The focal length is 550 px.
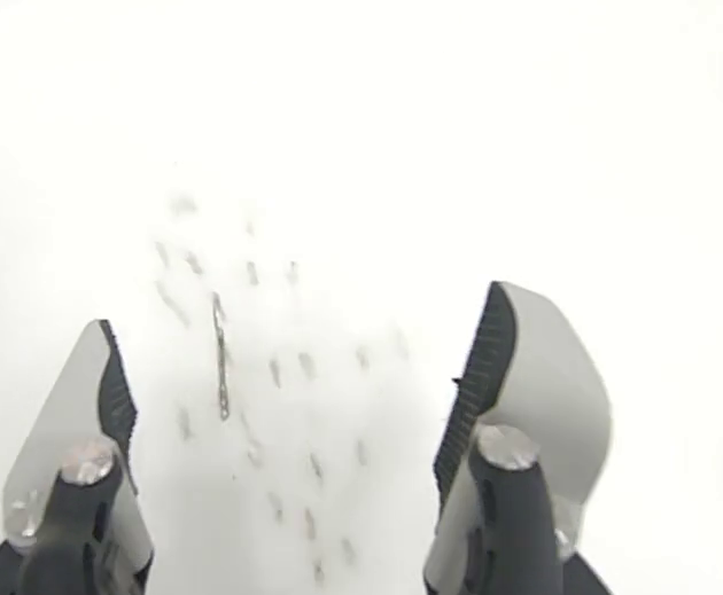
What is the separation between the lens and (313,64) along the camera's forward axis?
195mm

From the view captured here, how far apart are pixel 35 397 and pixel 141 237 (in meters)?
0.057

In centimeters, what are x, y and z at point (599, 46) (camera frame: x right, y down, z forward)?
(9.0, -9.6, 22.6)

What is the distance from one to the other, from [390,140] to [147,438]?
0.125 metres

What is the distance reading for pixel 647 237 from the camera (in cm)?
20.2

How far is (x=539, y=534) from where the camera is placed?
3.06 inches

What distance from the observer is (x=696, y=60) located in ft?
0.773

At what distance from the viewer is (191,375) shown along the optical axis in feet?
0.499

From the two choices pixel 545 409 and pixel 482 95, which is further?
pixel 482 95

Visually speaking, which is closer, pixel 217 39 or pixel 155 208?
pixel 155 208

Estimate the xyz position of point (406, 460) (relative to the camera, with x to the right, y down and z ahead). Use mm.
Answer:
(14, 46, 159)

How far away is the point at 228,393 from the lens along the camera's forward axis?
0.153 m

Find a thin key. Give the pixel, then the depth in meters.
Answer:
[223,360], 0.155 meters

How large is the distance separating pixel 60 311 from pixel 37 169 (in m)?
0.050

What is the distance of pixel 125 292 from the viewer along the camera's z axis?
15.5 centimetres

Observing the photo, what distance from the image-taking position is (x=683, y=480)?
17.7cm

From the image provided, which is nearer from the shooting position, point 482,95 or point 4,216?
point 4,216

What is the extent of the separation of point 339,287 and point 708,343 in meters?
0.121
